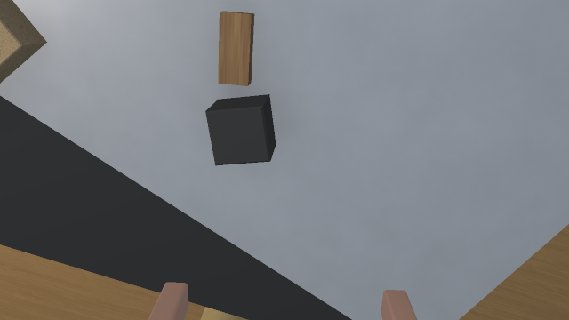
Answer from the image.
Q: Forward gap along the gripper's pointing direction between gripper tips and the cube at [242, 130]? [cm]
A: 14.9 centimetres
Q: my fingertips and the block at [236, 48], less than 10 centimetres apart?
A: No
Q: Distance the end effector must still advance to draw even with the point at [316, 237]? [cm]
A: 18.8 centimetres
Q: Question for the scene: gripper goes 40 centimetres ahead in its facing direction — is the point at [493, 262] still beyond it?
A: No
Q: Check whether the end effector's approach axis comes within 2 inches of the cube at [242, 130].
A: Yes
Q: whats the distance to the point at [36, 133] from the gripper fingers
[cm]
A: 29.3 centimetres
